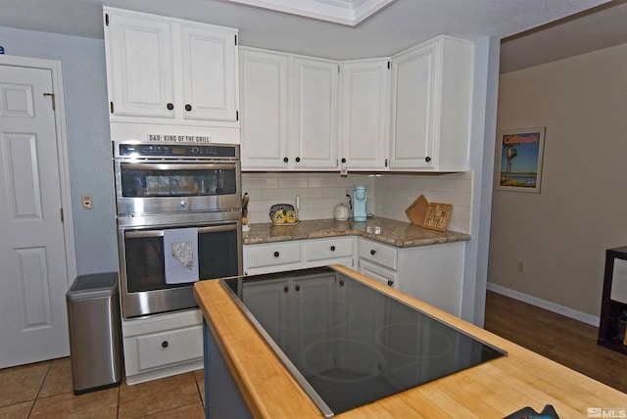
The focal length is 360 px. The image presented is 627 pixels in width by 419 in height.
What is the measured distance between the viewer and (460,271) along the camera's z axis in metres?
2.82

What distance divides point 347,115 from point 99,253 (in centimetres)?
228

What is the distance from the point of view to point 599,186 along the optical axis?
10.8 ft

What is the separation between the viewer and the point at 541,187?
3775 mm

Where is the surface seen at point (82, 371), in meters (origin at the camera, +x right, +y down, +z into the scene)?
(-1.46, 1.03, 2.31)

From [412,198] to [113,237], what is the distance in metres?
2.54

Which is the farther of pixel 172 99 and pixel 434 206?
pixel 434 206

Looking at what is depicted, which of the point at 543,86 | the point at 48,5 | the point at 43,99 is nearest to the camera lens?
the point at 48,5

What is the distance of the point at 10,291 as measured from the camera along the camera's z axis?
8.57ft

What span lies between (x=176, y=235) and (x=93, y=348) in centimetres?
89

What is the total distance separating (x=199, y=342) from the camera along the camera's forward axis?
8.31 feet

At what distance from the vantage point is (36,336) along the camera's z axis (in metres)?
2.69

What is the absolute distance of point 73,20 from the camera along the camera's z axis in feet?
7.54

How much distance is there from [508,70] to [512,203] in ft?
4.76

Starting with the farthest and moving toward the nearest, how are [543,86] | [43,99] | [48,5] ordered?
1. [543,86]
2. [43,99]
3. [48,5]

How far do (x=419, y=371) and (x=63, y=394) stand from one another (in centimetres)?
247

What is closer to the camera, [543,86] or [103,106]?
[103,106]

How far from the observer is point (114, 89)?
7.18ft

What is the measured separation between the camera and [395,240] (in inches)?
102

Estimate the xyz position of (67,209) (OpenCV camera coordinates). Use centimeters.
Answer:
(-182, 0, 270)

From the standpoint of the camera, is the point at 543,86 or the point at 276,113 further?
the point at 543,86

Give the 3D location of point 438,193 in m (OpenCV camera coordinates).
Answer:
(1.05, -0.14, 3.07)

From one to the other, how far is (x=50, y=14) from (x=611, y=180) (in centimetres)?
443
